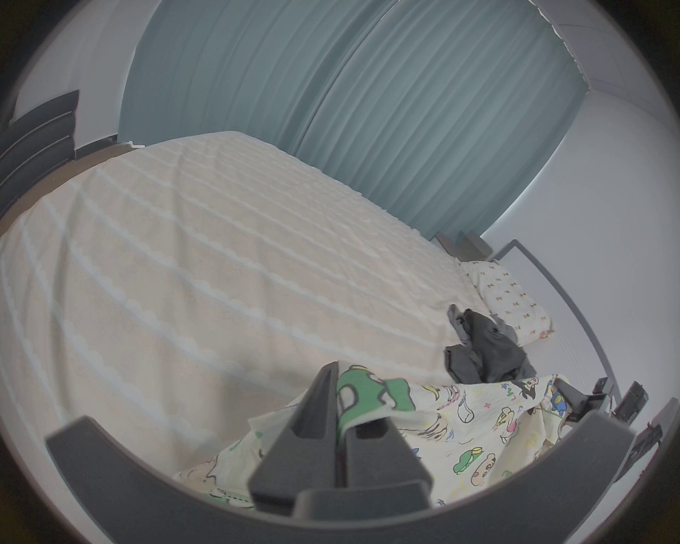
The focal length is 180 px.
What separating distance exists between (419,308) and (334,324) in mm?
276

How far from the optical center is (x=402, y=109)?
2.800ft

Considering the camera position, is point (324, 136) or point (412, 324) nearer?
point (412, 324)

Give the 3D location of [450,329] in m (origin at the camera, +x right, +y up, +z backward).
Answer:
(0.318, -0.164, -0.458)

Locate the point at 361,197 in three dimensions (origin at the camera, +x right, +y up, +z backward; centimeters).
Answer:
(12.8, 40.5, -95.8)

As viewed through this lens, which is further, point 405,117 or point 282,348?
point 405,117

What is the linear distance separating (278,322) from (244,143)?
84.3 centimetres

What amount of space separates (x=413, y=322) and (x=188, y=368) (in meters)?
0.416

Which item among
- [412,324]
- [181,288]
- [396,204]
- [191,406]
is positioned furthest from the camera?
[396,204]

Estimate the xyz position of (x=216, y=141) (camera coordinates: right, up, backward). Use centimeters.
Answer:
(-47.4, 50.4, -53.6)

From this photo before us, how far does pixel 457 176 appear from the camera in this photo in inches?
43.69

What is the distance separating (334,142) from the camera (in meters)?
1.004

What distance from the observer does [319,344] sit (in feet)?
0.803

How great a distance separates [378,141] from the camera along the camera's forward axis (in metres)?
0.995

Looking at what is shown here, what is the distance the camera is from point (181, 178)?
0.310 meters

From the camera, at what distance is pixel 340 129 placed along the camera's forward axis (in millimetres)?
948

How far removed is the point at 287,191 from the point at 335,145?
29.65 inches

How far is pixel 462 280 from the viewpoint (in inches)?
36.33

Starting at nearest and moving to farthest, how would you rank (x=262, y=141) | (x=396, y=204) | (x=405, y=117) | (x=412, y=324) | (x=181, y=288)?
(x=181, y=288) < (x=412, y=324) < (x=262, y=141) < (x=405, y=117) < (x=396, y=204)

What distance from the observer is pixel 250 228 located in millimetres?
332

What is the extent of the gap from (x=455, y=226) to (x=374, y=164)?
965 mm

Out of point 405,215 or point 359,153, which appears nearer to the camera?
point 359,153

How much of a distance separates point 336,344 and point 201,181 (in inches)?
17.98
